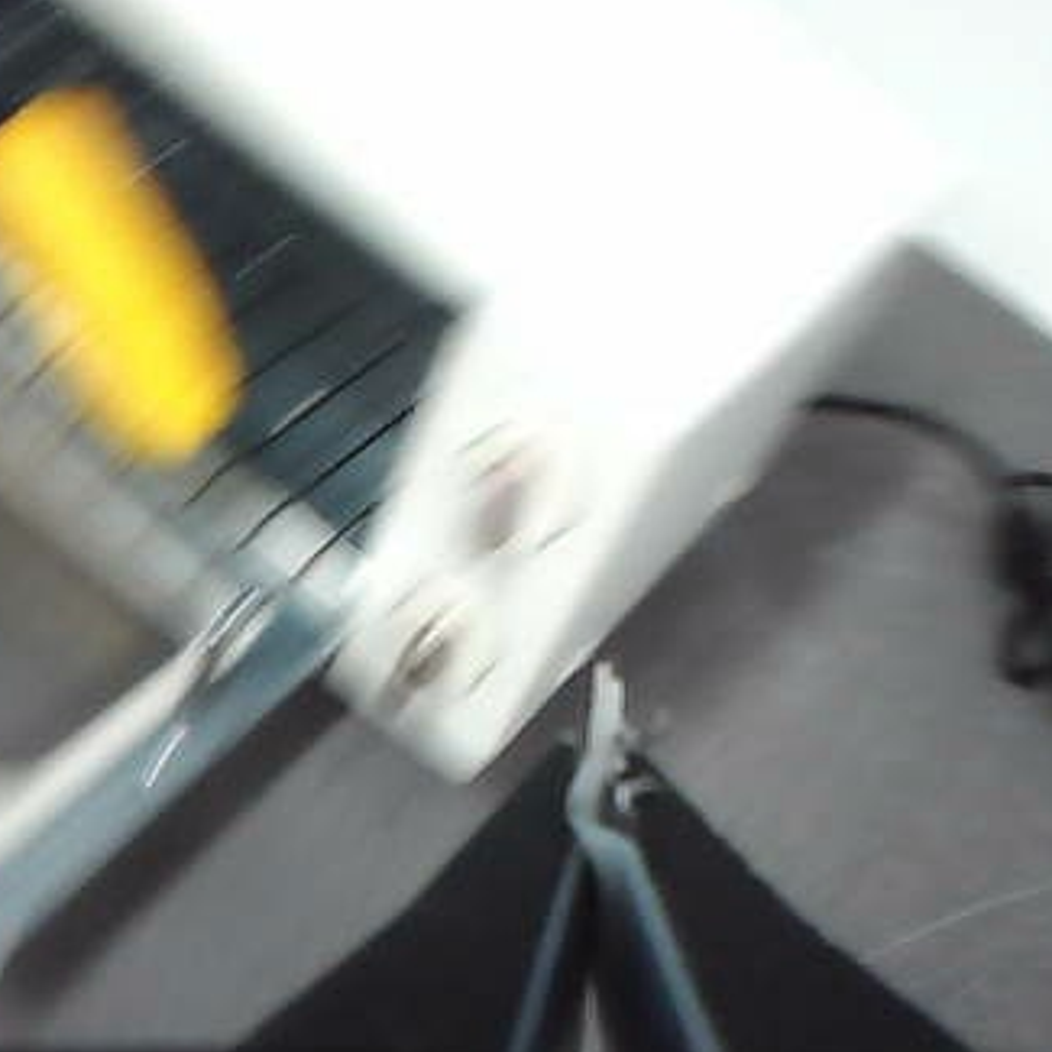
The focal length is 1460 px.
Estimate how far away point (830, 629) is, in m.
0.65
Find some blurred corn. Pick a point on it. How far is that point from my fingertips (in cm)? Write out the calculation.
Where the fingertips would meet: pixel (597, 778), depth ≈ 13.4 cm
Blurred corn: pixel (105, 267), depth ≈ 45.9 cm
Forward = object depth − fingertip depth = 45.9 − 13.4 = 32.5 cm
Right of the fingertips ≈ -15.5 cm
Down from the fingertips ≈ -9.8 cm
Total distance = √(forward² + right² + down²) = √(32.5² + (-15.5)² + (-9.8)²) = 37.3 cm
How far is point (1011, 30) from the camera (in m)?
0.80
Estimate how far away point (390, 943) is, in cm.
9.1
